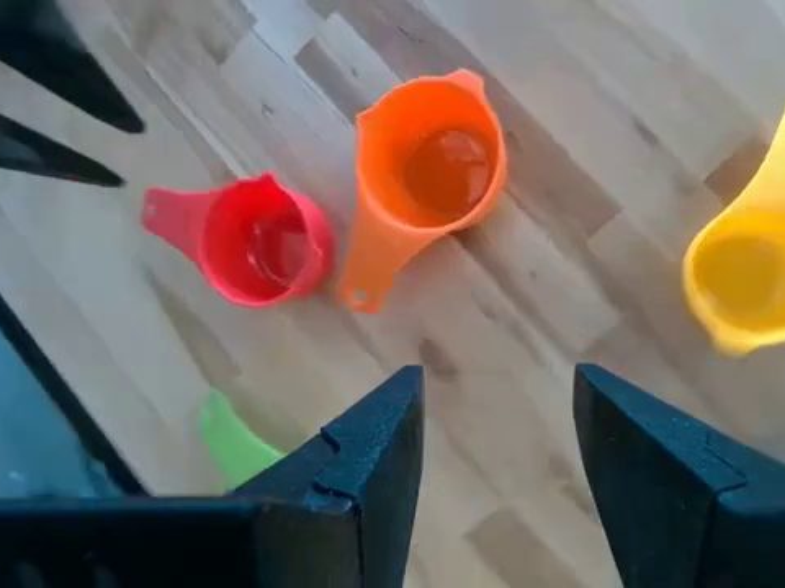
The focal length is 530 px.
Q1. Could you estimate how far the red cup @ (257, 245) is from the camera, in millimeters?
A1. 375mm

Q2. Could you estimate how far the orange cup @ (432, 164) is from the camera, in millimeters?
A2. 344mm

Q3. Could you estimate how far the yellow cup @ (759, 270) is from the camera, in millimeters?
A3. 304mm

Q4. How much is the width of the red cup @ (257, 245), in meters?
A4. 0.096m

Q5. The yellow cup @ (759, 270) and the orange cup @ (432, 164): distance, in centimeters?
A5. 20.7cm

